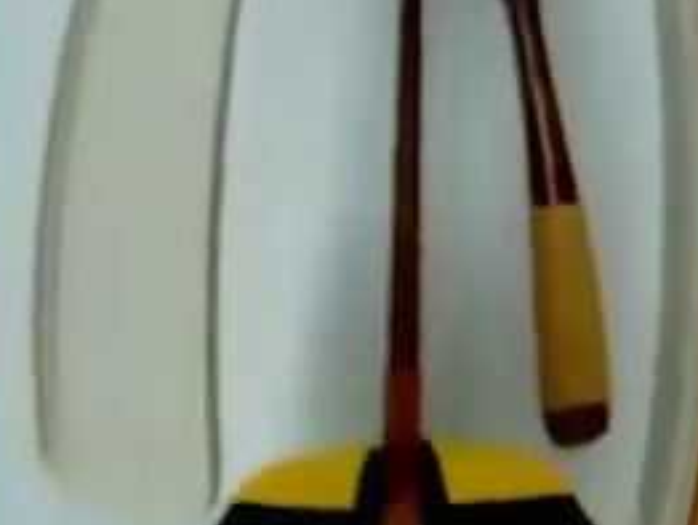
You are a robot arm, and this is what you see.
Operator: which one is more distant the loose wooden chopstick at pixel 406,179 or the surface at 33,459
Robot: the surface at 33,459
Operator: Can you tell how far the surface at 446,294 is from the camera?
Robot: 0.125 m
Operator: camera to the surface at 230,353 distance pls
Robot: 0.133 m
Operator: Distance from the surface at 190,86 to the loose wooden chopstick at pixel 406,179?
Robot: 0.064 m
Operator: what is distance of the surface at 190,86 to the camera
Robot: 0.138 m
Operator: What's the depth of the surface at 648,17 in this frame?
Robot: 0.118 m
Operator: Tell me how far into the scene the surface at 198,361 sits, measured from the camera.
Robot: 0.134 m
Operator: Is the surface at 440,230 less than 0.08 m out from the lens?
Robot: no
